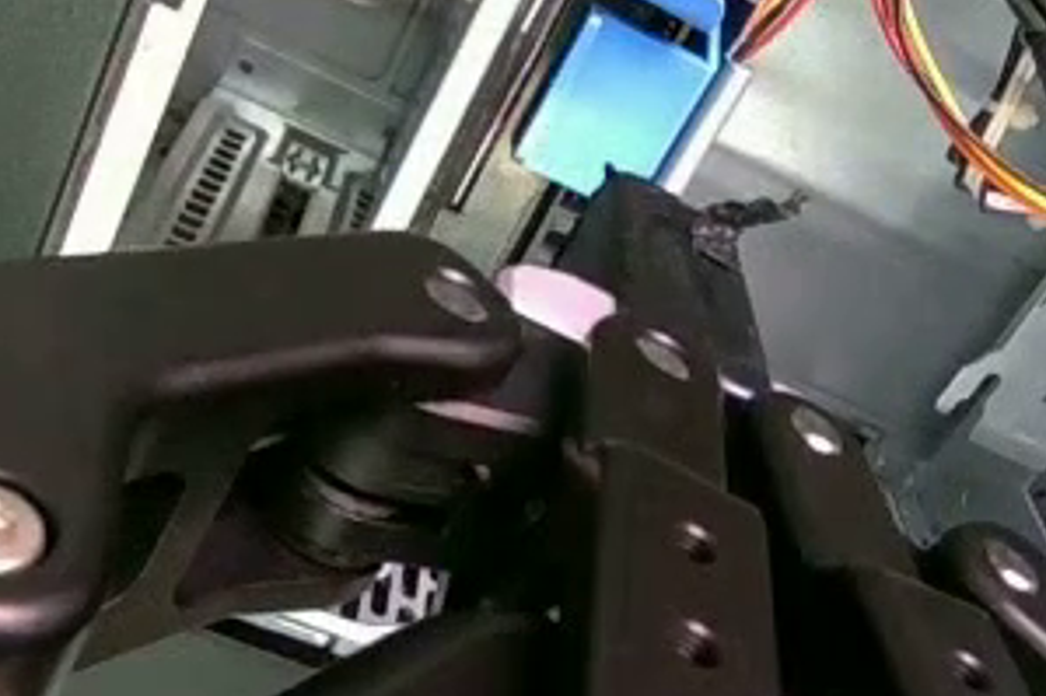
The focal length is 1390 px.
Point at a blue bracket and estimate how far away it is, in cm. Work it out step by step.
Pixel: (624, 99)
Edge pixels: (574, 38), (703, 103)
Size in the image = √((703 - 574)² + (103 - 38)²) = 144 px
True size ≈ 2.2 cm
Distance from the camera = focal length · true size / size in the image = 1390 · 2.2 / 144 = 21.2 cm
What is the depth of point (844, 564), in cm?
10.9
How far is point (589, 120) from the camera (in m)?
0.21
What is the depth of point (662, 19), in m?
0.21
